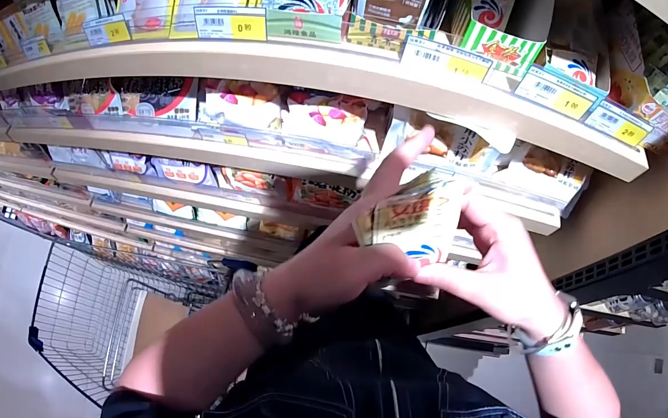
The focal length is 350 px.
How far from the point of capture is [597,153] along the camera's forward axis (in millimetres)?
294

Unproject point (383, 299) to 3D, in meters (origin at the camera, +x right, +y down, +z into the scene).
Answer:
(0.105, 0.194, 0.734)

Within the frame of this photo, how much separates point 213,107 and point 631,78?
0.501 metres

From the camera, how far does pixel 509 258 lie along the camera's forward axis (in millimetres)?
211

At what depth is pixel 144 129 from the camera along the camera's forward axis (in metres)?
0.512

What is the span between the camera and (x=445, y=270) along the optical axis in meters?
0.229

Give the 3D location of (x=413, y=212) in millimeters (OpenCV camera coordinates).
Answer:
(46, 2, 204)

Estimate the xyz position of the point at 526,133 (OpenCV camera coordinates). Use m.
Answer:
(0.191, -0.083, 0.314)

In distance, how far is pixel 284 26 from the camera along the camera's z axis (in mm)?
303

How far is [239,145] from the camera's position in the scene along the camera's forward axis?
0.501 meters

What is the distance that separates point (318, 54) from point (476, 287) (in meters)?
0.247

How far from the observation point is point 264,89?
1.443 ft

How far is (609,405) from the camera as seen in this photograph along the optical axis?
0.727 feet

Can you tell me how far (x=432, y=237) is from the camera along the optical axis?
21.9 cm

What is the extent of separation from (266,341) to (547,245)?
474 mm
